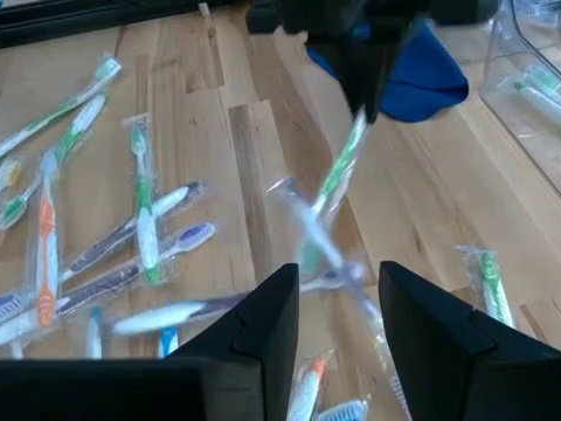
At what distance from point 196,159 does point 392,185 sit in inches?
7.21

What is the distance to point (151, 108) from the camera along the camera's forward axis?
1.382ft

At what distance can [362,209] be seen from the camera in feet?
1.01

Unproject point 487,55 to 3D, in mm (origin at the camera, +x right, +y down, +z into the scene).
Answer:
(227, -170, 396)

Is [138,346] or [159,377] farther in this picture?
[138,346]

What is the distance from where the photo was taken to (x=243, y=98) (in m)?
0.41

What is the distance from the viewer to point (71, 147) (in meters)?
0.40

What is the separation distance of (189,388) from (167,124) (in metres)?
0.40

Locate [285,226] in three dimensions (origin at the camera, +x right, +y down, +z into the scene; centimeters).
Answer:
(0.5, 1.3, 31.0)

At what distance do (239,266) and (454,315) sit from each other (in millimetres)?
236

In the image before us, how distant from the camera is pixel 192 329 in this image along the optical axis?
270 millimetres

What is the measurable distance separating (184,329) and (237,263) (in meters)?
0.06

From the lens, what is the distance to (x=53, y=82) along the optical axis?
472 millimetres

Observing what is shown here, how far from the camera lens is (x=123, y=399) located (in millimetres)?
36

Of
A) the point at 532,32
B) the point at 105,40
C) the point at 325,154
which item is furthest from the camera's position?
the point at 105,40

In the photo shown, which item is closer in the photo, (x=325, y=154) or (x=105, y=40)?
(x=325, y=154)

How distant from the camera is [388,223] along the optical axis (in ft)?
0.98

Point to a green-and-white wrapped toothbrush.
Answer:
[337, 170]
